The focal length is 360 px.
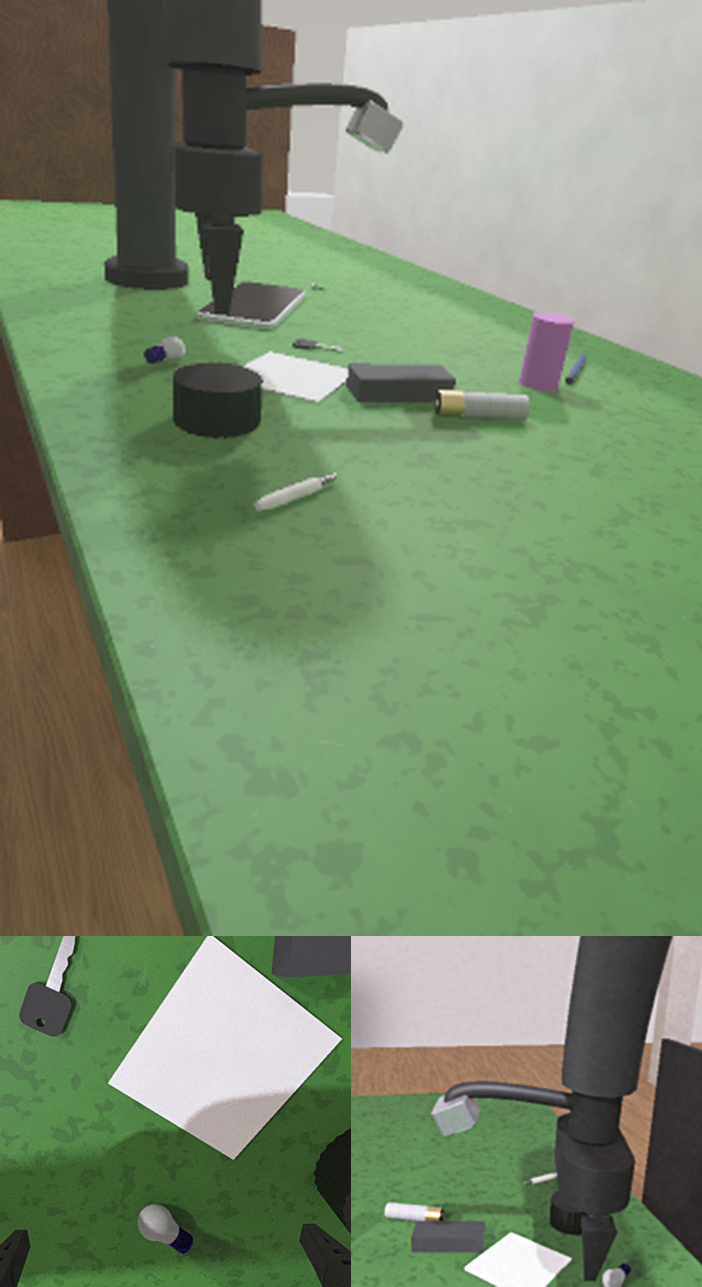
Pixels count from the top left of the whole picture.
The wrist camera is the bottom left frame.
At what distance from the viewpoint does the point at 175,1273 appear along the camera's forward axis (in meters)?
0.231

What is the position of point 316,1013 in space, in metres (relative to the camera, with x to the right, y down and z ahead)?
(0.064, -0.045, 0.170)

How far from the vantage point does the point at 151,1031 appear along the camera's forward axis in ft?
0.533

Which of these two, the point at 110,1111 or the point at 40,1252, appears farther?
the point at 40,1252

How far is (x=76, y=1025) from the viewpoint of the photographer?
0.523ft

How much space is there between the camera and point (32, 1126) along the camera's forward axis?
0.178 m

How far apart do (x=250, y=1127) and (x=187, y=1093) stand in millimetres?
39

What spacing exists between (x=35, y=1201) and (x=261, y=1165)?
0.416 ft

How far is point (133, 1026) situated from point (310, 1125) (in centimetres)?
10.5

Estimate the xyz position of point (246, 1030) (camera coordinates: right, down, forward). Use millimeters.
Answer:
(32, -37, 167)

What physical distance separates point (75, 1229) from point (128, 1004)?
0.133m

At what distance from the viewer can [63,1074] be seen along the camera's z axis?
0.168m

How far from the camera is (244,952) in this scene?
0.509 feet

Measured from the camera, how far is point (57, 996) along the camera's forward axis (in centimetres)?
15.0

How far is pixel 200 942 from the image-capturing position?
0.151m
